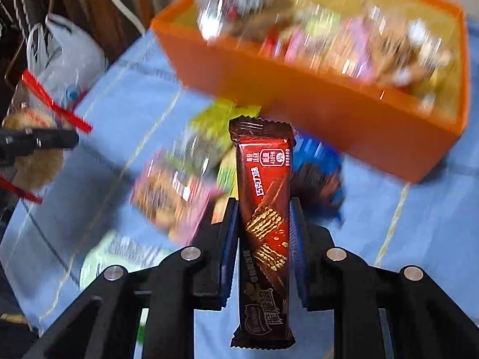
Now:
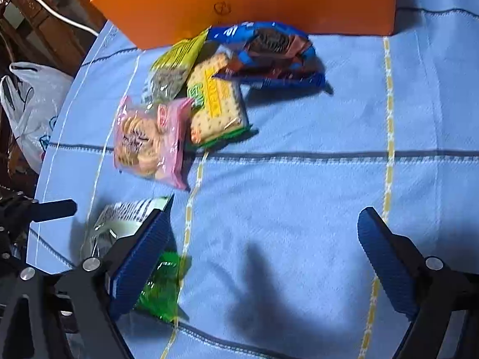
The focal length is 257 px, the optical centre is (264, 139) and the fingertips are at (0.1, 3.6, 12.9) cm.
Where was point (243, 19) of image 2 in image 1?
[293, 119]
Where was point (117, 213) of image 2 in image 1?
[124, 251]
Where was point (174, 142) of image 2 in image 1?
[196, 219]
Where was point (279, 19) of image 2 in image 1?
[325, 136]
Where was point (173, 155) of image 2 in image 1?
[192, 229]
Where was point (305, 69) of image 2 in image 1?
[332, 206]
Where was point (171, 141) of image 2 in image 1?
[193, 216]
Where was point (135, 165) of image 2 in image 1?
[152, 217]
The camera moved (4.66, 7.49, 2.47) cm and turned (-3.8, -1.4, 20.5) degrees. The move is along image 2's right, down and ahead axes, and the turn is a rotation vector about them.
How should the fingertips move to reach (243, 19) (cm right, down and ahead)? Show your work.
Match in image 1: (293, 119)
Lens distortion: too large to triangulate
Depth by eye ≈ 24.1 cm
Right of the camera ≈ -2.1 cm
Down from the camera ≈ -12.3 cm
Offset = (right, down, depth) − fingertips = (-2.1, -12.3, 24.1) − (0.1, 3.6, 12.9) = (-2.2, -15.9, 11.2) cm
Between the fingers? no
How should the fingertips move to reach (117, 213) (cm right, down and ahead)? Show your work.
Match in image 1: (124, 251)
Lens distortion: too large to triangulate
Depth by eye ≈ 21.0 cm
Right of the camera ≈ -14.1 cm
Down from the camera ≈ 7.1 cm
Offset = (right, down, depth) − fingertips = (-14.1, 7.1, 21.0) − (0.1, 3.6, 12.9) = (-14.2, 3.5, 8.1) cm
Between the fingers? no
